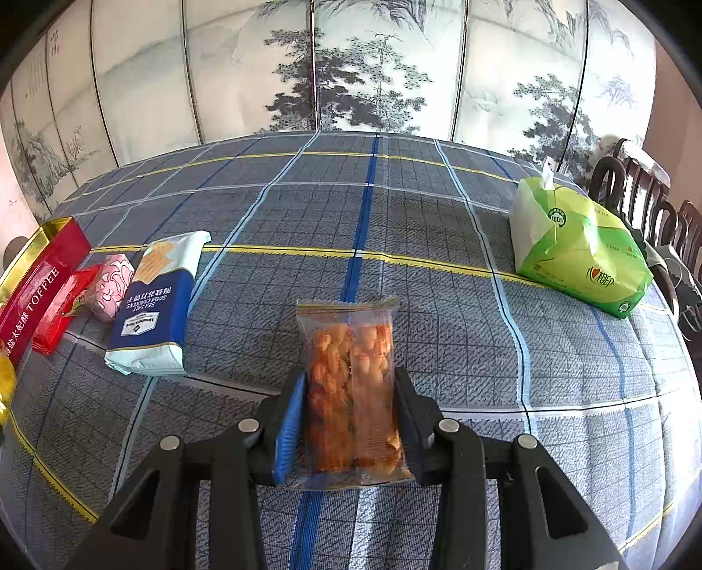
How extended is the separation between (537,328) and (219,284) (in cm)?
21.7

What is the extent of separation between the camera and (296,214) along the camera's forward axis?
0.734 ft

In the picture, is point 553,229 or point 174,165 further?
point 174,165

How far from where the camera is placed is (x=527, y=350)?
5.29 inches

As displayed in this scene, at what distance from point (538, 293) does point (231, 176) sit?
0.350 meters

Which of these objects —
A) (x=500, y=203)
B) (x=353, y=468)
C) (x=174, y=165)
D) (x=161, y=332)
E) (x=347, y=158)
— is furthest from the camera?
(x=174, y=165)

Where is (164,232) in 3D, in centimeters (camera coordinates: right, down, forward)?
(-18.0, -7.1, 21.8)

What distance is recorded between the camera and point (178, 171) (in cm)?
33.8

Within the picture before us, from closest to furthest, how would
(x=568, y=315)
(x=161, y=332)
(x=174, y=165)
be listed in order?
(x=161, y=332) < (x=568, y=315) < (x=174, y=165)

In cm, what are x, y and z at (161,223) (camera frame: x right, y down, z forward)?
(-19.7, -8.6, 23.0)

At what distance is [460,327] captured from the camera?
14.7 centimetres

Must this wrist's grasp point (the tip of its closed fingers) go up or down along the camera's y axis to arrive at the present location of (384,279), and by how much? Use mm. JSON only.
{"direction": "up", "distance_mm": 52}

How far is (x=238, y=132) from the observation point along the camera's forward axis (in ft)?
2.668

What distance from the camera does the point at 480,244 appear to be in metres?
0.200

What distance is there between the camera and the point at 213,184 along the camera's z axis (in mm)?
280

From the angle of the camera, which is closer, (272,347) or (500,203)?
(272,347)

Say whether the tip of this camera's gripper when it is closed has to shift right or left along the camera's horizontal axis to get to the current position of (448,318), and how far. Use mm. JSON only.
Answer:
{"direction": "right", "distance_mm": 60}

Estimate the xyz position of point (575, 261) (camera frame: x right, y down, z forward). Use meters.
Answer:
(0.166, -0.030, 0.141)

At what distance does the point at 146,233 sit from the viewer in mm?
220

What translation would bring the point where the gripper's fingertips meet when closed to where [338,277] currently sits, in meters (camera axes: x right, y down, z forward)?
(-0.006, -0.053, 0.044)

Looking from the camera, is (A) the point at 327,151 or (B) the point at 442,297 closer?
(B) the point at 442,297

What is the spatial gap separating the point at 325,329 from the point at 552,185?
203 mm

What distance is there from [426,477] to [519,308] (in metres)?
0.141

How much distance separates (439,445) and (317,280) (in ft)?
0.409

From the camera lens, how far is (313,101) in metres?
0.704

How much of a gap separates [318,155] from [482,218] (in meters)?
0.228

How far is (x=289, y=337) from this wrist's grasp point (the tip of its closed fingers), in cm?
3.9
